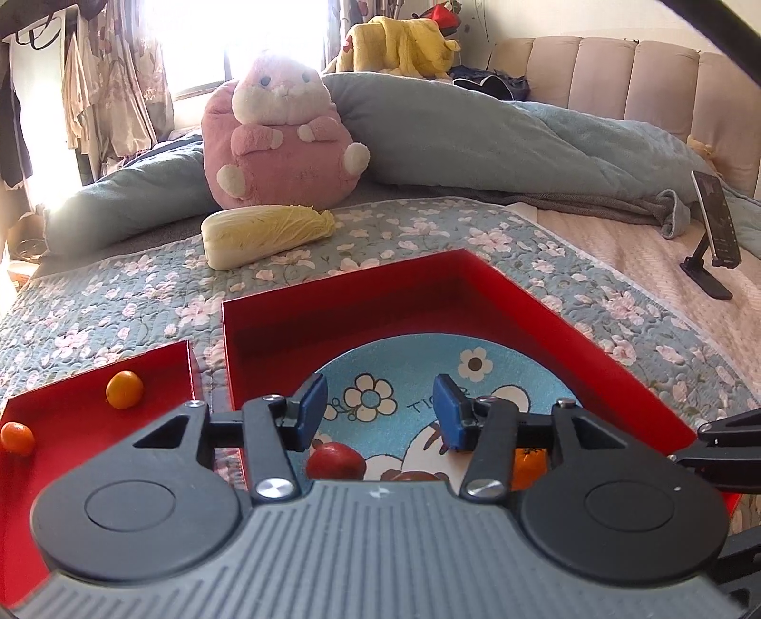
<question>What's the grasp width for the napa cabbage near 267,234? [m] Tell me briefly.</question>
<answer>It measures about 0.073 metres.</answer>
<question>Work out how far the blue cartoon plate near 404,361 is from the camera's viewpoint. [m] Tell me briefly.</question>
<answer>Somewhere near 0.276 metres.</answer>
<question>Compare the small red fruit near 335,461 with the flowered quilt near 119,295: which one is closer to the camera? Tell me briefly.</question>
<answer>Going with the small red fruit.</answer>
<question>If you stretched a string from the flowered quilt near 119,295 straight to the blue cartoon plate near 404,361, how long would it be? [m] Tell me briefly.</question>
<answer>0.443 metres</answer>
